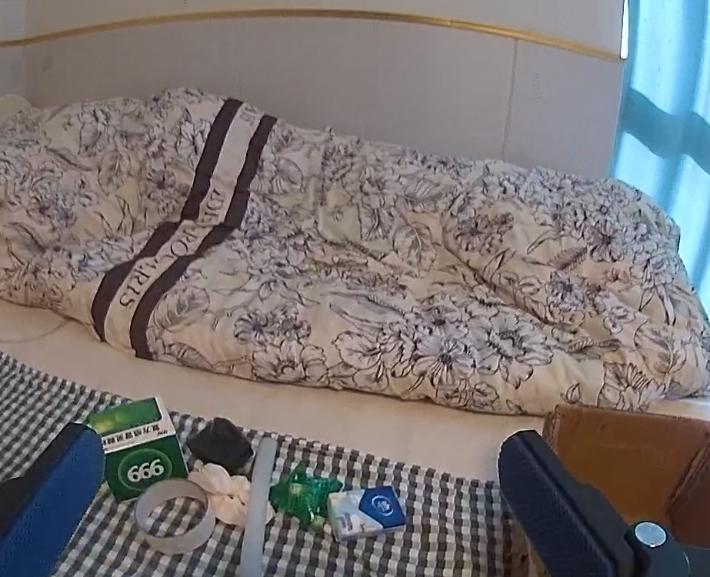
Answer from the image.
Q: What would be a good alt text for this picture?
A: A gripper reaches toward small items on a checkered cloth, beside a bed with a rumpled floral duvet.
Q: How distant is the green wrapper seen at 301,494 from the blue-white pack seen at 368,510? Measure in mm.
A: 72 mm
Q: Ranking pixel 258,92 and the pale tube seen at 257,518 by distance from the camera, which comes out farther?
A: pixel 258,92
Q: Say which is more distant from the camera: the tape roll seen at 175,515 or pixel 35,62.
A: pixel 35,62
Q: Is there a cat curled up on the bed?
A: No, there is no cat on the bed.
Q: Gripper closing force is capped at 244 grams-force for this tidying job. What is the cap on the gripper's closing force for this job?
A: The closing force is capped at 244 grams-force.
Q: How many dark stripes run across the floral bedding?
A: Two stripes
